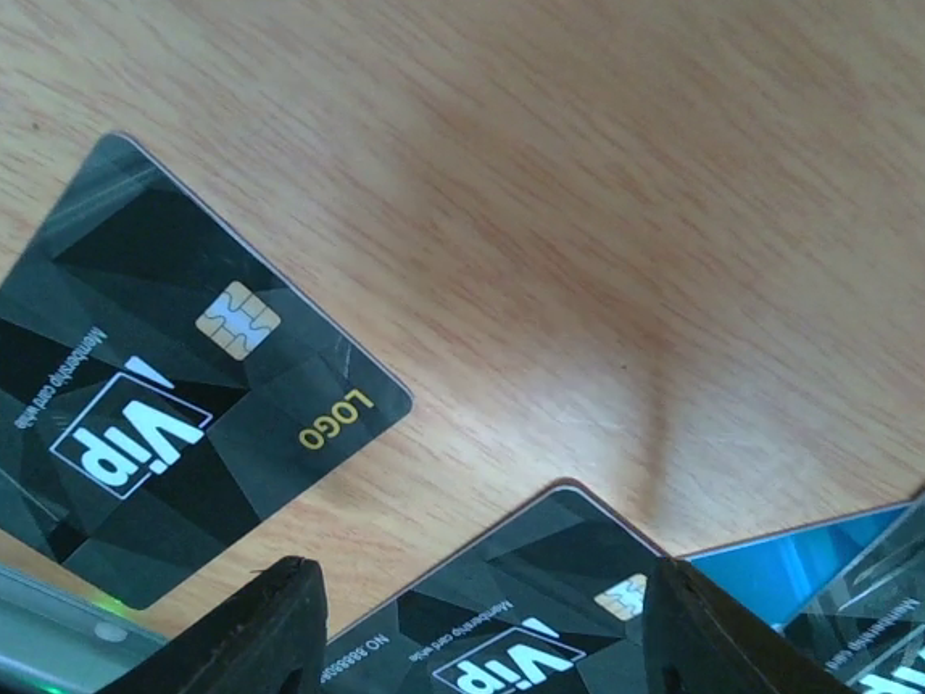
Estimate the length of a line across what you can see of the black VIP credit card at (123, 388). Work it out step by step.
True size ≈ 5.4 cm
Edge pixels: (5, 282), (266, 517)
Size in pixels = √((266 - 5)² + (517 - 282)²) = 351 px
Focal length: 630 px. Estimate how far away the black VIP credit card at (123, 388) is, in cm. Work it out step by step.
Depth = focal length · true size / size in pixels = 630 · 5.4 / 351 = 9.7 cm
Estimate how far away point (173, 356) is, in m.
0.095
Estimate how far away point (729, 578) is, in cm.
10.7
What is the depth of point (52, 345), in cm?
9.6
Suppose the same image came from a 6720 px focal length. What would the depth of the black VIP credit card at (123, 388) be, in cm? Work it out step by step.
Depth = focal length · true size / size in pixels = 6720 · 5.4 / 351 = 103.4 cm
